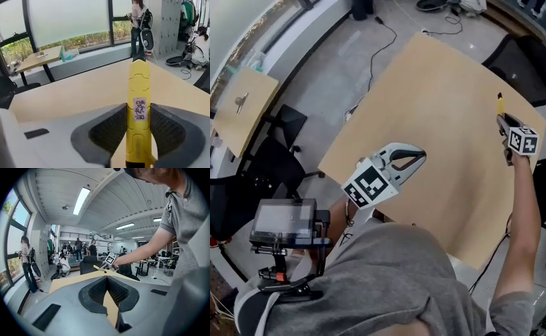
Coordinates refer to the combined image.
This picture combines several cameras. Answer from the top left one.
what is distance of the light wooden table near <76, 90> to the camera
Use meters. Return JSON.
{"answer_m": 0.576}
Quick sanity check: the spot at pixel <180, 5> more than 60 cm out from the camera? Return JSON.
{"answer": true}
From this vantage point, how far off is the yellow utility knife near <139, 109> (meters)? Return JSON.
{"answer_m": 0.108}
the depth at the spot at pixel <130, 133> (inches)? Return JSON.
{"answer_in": 4.4}
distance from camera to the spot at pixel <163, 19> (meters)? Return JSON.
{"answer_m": 1.459}
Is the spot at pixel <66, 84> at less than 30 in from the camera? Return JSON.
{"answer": true}
